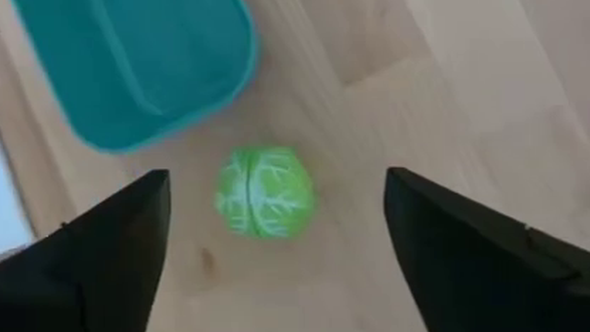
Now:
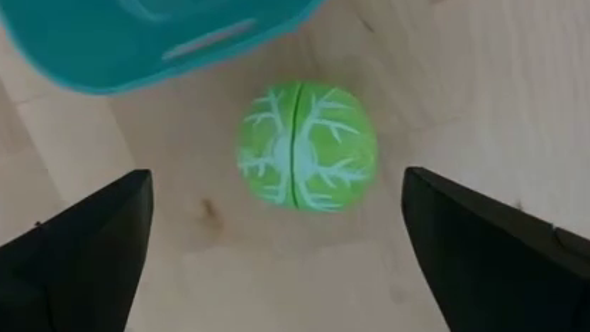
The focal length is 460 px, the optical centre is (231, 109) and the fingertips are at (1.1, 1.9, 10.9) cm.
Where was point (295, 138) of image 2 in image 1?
[249, 179]
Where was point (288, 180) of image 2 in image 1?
[247, 211]
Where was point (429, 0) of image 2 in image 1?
[340, 86]
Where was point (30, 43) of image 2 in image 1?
[77, 119]
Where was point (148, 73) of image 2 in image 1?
[149, 136]
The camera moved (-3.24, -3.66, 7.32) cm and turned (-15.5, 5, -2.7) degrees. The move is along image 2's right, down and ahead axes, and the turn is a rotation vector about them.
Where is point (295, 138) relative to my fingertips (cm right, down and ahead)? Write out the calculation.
Match in image 1: (249, 179)
Lens distortion: small
With the camera's turn undone = (249, 179) rotated by (15.5, -5, 2.7) degrees = (208, 54)
Parallax in x = 208 − 295 = -87 px
Pixels from centre = 208 − 231 = -23 px
Depth = (focal length × move right − pixels from centre × move ahead) / parallax = (460 × (-3.24) − (-23) × 7.32) / (-87) = (-1490.4 − (-168.36)) / (-87) = -1322.04 / (-87) = 15.2 cm
Right of the camera = (x − centre x) × depth / focal length = (295 − 231) × 15.2 / 460 = 2.1 cm
Down from the camera = (y − centre y) × depth / focal length = (138 − 109) × 15.2 / 460 = 1.0 cm
From the fingertips = (right, down, depth) − fingertips = (2.1, 1.0, 15.2) − (1.1, 1.9, 10.9) = (1.0, -0.9, 4.3) cm
Between the fingers? no
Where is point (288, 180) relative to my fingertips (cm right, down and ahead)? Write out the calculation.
Match in image 1: (247, 211)
Lens distortion: small
With the camera's turn undone = (247, 211) rotated by (15.5, -5, 2.7) degrees = (205, 85)
Parallax in y = 85 − 180 = -95 px
Pixels from centre = 85 − 109 = -24 px
Depth = (focal length × move down − pixels from centre × move ahead) / parallax = (460 × (-3.66) − (-24) × 7.32) / (-95) = (-1683.6 − (-175.68)) / (-95) = -1507.92 / (-95) = 15.9 cm
Right of the camera = (x − centre x) × depth / focal length = (288 − 231) × 15.9 / 460 = 2.0 cm
Down from the camera = (y − centre y) × depth / focal length = (180 − 109) × 15.9 / 460 = 2.5 cm
From the fingertips = (right, down, depth) − fingertips = (2.0, 2.5, 15.9) − (1.1, 1.9, 10.9) = (0.9, 0.6, 5.0) cm
Between the fingers? no
